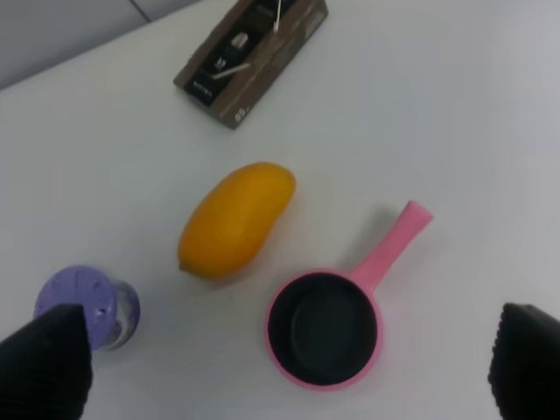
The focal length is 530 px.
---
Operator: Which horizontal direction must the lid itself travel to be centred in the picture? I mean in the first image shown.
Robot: right
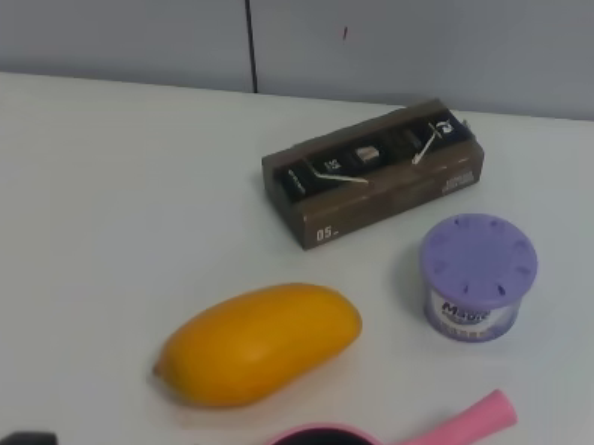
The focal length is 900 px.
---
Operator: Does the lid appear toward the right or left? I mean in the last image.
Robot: right
